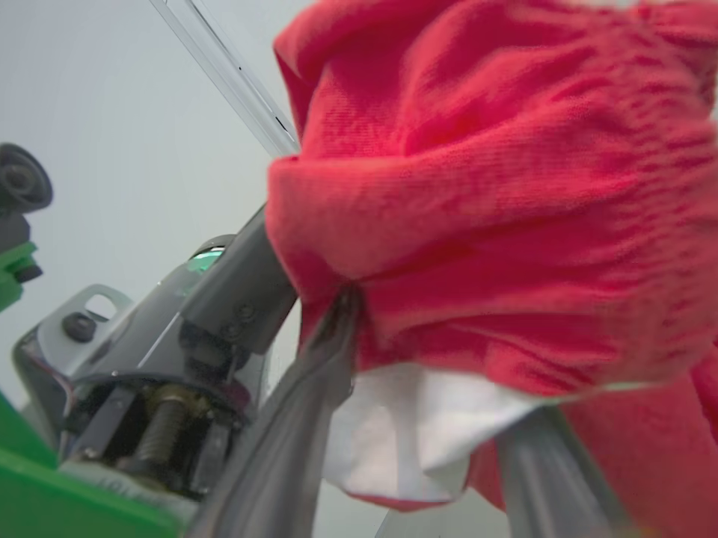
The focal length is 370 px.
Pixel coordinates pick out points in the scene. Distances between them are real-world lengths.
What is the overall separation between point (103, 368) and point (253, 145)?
0.737 meters

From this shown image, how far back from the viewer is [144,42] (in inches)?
29.09

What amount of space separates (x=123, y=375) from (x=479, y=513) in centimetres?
76.2

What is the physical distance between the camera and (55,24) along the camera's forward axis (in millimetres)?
647

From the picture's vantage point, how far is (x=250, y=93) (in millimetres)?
809

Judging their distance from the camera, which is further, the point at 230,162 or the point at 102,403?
the point at 230,162

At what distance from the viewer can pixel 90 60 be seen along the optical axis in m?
0.676

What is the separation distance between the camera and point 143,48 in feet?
2.418

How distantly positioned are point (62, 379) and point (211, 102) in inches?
29.83

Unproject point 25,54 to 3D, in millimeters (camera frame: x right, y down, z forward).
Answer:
(-539, -349, 616)

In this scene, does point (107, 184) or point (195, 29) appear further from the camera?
point (195, 29)

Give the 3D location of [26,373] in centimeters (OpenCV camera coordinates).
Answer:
(-11.9, 3.7, 13.9)

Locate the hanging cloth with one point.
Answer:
(502, 186)

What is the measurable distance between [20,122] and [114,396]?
28.13 inches

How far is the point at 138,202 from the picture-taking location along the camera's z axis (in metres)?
0.667

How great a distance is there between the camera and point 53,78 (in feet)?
2.087

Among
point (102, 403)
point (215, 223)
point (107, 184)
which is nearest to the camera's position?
point (102, 403)

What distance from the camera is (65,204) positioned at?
1.997 feet
